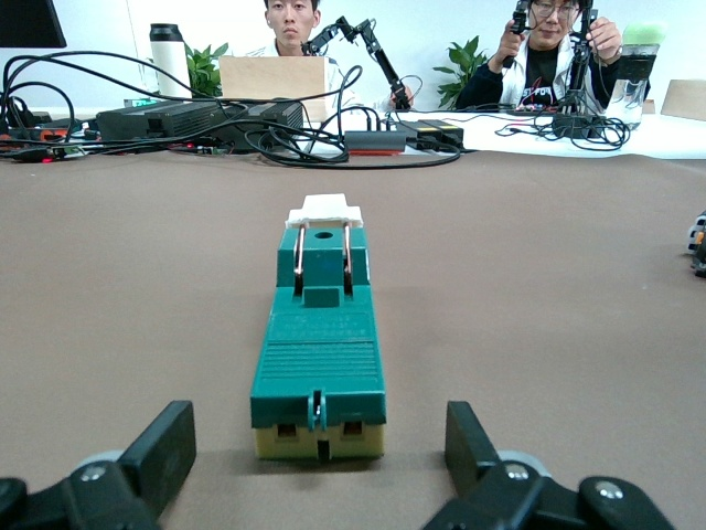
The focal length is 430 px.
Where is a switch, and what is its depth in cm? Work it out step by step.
Position in the image: (321, 353)
Edges: (267, 327), (376, 327)
Size in the image = 376 - 267 = 109 px
Actual size: about 4.2 cm
Distance from the camera = focal length * actual size / size in the image = 430 * 4.2 / 109 = 16.6 cm
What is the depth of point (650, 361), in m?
0.193
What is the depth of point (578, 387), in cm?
17.8
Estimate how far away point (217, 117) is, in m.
0.665
